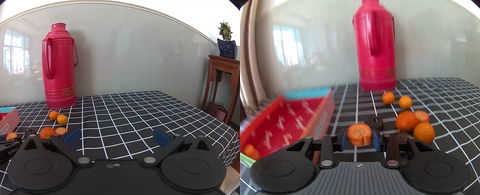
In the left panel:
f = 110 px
Pixel x=118, y=30 lies at roughly 51.0 cm from the camera.
Along the camera's viewing axis, the glossy pale wall at x=134, y=52 is 57.5 cm out.
The distance separating the glossy pale wall at x=134, y=52 and pixel x=94, y=56 is roughly 22.6 cm.
In this image, the depth of pixel x=94, y=56 is roughly 52.0 cm.
Pixel x=118, y=30 and pixel x=76, y=44 sit about 22.8 cm from each other.
The distance separating pixel x=37, y=112 and pixel x=198, y=81 is roughly 119.2 cm.
In this photo, of pixel x=198, y=81 and pixel x=37, y=112, the more distant one is pixel x=198, y=81.
